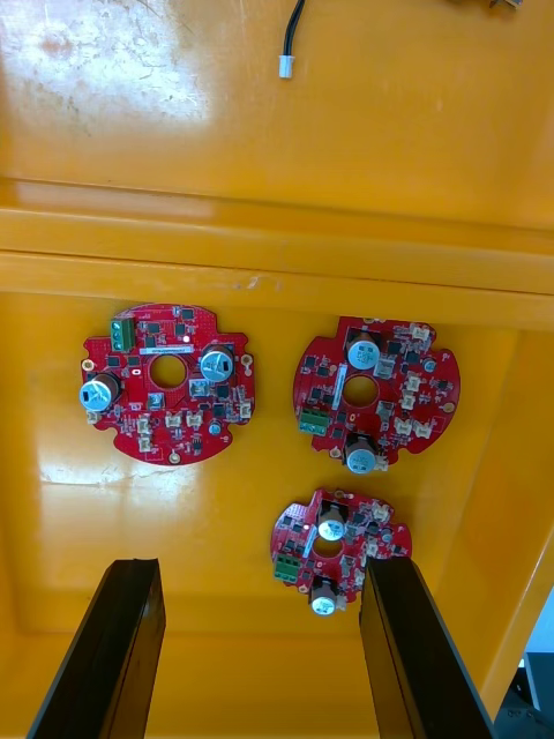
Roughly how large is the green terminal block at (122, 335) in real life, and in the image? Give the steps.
Physical span ≈ 1.7 cm
Edges: (122, 319), (122, 351)
Span in pixels = 351 - 319 = 32 px
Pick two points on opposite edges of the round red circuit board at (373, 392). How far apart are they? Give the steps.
Physical span ≈ 9.1 cm
Edges: (294, 382), (456, 404)
Span in pixels = √((456 - 294)² + (404 - 382)²) = 163 px
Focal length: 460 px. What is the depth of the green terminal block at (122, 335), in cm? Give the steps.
Depth = focal length · physical span / span in pixels = 460 · 1.7 / 32 = 24.4 cm
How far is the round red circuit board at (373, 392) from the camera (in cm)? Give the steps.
Depth = focal length · physical span / span in pixels = 460 · 9.1 / 163 = 25.7 cm
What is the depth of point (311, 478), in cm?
28.4
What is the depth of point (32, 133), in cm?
20.4
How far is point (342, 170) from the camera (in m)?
0.22
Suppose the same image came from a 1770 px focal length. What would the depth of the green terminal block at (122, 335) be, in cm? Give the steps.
Depth = focal length · physical span / span in pixels = 1770 · 1.7 / 32 = 94.0 cm
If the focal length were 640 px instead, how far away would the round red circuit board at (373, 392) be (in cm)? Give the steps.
Depth = focal length · physical span / span in pixels = 640 · 9.1 / 163 = 35.7 cm
